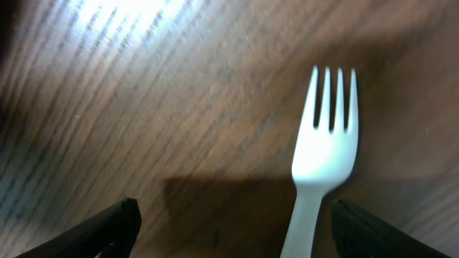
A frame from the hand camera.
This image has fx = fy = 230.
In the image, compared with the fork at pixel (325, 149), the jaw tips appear lower.
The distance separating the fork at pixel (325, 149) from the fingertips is 5 cm.
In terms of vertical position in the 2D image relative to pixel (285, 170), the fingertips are further down.
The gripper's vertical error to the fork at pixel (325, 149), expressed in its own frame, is 2 cm up.
